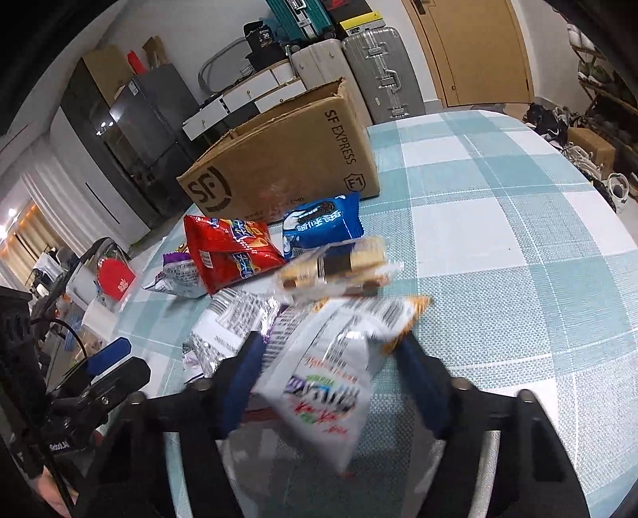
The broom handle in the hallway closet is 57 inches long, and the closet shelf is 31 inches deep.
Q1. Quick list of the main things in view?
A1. Snack packets, cardboard box, table, suitcases, door, fridge, shoes

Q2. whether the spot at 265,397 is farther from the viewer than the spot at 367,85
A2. No

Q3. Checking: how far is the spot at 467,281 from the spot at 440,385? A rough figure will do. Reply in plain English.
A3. The distance is about 10 cm.

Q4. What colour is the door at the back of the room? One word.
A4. Brown

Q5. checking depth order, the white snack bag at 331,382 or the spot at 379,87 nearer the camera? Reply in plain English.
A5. It looks like the white snack bag at 331,382 is nearer.

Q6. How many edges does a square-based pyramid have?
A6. 8 edges

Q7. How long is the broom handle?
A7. 57 inches

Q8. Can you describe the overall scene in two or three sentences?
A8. A round table with a checkered cloth holds several snack packets and a cardboard box, with black gripper fingers reaching in from the bottom. Behind it is a lived-in room with suitcases, a wooden door, a dark fridge and shelves of shoes.

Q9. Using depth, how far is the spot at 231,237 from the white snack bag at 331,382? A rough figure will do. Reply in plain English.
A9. It's about 16 cm.

